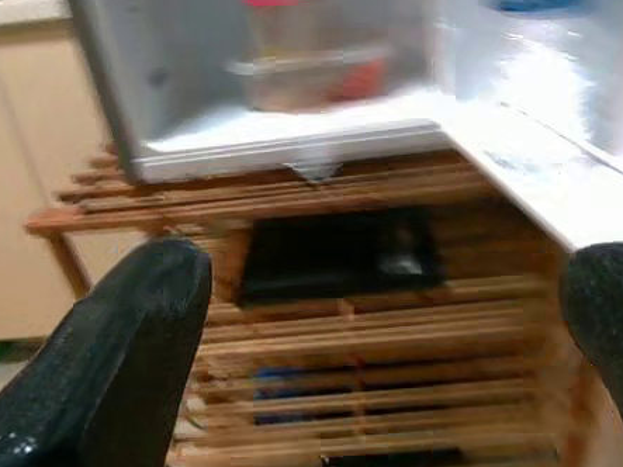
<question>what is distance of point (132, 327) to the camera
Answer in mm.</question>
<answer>About 72 mm from the camera.</answer>
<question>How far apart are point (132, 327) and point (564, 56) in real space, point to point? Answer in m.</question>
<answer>I'd say 0.291 m.</answer>
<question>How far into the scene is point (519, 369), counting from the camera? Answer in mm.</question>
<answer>Somewhere near 750 mm.</answer>
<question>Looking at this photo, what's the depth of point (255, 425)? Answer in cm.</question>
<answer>86.1 cm, roughly.</answer>
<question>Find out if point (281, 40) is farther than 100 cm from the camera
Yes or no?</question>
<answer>No.</answer>
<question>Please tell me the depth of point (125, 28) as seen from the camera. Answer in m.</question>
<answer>I'd say 0.556 m.</answer>
